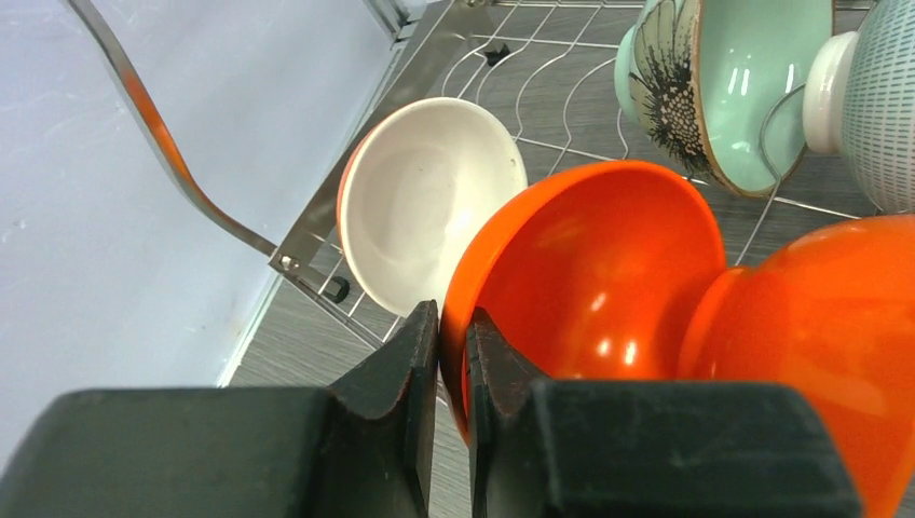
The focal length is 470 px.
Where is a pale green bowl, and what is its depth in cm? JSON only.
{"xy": [722, 51], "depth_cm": 23.0}
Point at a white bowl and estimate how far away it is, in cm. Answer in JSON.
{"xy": [433, 175], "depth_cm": 28.6}
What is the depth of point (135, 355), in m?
0.424
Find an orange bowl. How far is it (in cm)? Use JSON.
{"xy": [592, 263], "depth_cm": 17.2}
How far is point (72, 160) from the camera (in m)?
0.365
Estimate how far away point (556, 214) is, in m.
0.155
